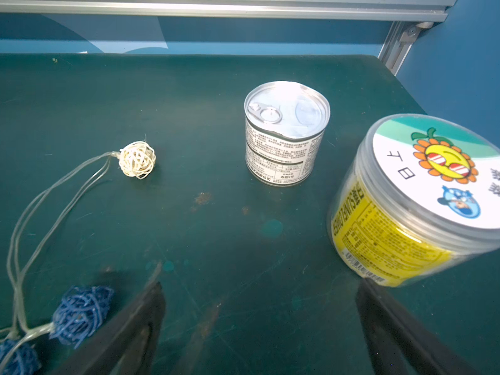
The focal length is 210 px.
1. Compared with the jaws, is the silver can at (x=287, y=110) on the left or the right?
My answer: right.
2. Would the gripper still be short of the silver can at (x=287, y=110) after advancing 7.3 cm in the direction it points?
yes
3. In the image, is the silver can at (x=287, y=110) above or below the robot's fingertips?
In the image, the silver can at (x=287, y=110) is above the robot's fingertips.
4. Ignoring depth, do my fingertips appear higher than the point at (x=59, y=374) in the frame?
Yes.
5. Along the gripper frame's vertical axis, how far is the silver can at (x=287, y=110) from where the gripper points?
Shift 5.3 cm up.
